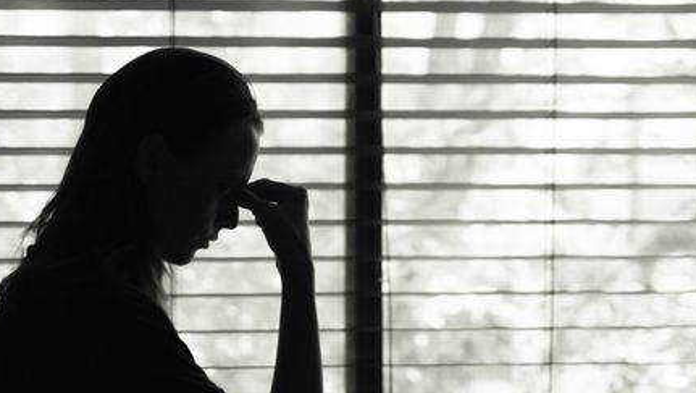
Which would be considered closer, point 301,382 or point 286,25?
point 301,382

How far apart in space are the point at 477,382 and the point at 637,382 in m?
0.31

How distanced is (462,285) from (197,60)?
956 millimetres

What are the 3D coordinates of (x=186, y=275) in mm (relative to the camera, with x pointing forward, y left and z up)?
(1875, 298, -146)

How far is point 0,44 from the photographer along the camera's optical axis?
1.82m

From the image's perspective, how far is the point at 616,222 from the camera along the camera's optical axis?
183cm

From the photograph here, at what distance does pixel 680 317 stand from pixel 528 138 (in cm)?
45

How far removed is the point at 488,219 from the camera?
1857 mm

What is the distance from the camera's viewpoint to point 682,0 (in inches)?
76.9

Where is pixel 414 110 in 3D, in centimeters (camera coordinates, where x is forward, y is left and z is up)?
(185, -12, 16)

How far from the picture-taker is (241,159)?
1141 mm

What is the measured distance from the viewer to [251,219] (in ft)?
6.12

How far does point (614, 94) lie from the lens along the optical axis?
1.93 m

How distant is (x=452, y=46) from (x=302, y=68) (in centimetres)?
29

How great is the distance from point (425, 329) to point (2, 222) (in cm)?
78

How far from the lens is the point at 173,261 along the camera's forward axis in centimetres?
115

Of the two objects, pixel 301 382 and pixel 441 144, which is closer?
pixel 301 382

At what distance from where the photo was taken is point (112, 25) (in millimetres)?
1877

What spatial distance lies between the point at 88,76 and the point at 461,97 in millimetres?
681

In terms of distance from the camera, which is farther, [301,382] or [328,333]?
[328,333]

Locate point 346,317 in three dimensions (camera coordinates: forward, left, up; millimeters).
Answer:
(1879, 3, -225)
